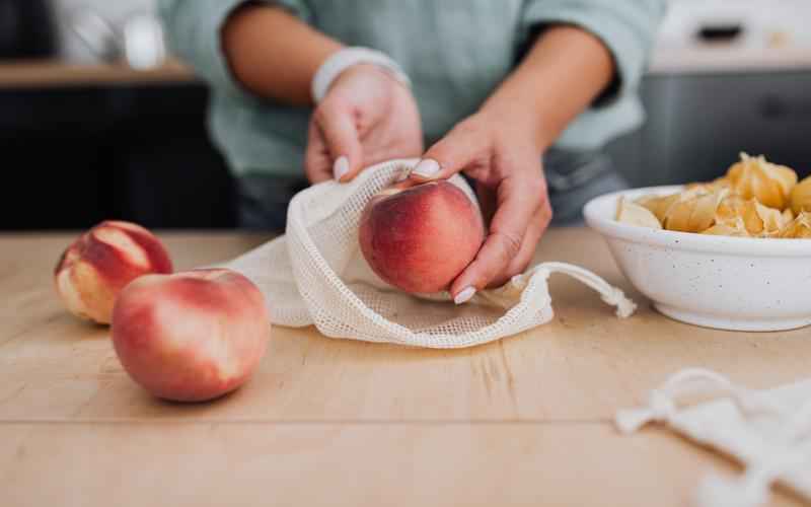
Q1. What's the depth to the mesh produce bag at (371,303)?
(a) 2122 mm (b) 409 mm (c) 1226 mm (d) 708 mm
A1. (d)

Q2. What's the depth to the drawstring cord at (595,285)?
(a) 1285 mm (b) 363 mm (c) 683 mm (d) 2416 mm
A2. (c)

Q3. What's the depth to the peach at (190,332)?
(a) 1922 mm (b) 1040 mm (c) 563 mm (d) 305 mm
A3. (c)

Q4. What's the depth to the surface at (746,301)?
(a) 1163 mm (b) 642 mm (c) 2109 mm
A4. (b)

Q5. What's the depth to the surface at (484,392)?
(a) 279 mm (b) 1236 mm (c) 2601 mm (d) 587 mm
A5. (d)

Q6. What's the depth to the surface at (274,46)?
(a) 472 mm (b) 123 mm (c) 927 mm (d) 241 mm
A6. (c)

